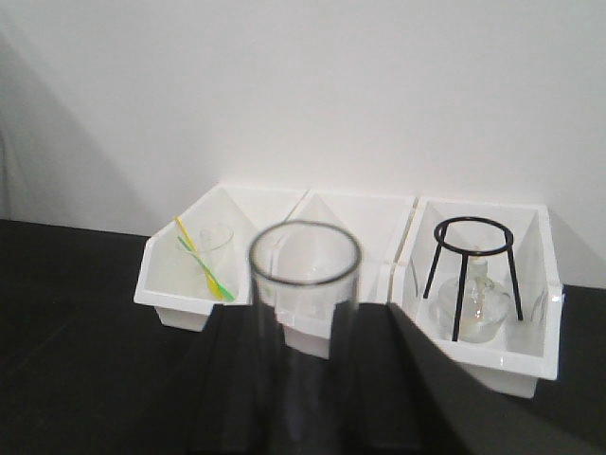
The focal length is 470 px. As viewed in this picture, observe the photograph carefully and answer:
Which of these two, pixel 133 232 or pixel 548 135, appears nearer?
pixel 548 135

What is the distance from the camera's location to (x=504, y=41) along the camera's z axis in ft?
1.763

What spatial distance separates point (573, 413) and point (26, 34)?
910 millimetres

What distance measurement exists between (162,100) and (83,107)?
0.525ft

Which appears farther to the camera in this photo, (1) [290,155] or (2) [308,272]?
(1) [290,155]

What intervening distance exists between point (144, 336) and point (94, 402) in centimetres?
10.6

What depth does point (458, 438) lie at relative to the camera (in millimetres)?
65

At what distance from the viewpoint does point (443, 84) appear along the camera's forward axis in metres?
0.580

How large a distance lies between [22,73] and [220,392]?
0.893m

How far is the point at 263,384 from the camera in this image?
3.62 inches

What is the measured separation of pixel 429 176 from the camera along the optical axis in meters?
0.640

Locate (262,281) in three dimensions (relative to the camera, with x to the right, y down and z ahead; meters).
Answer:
(-0.010, 0.015, 0.108)

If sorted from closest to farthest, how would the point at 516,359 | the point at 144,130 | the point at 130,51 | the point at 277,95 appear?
1. the point at 516,359
2. the point at 277,95
3. the point at 130,51
4. the point at 144,130

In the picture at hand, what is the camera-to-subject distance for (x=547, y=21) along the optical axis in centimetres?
51.4

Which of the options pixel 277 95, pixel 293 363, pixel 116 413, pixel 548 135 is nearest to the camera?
pixel 293 363

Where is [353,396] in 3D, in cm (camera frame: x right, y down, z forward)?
(0.9, 3.4, 8.7)

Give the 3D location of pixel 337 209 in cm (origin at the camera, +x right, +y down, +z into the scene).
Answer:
(4.8, -0.8, 69.5)

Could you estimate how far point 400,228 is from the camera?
587 millimetres

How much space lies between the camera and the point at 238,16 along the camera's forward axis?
627mm

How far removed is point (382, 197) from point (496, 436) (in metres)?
0.612

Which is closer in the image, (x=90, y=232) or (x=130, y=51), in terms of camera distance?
(x=130, y=51)

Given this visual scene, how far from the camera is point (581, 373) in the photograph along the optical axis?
0.504 m

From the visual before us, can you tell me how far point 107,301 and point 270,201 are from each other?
0.283 metres
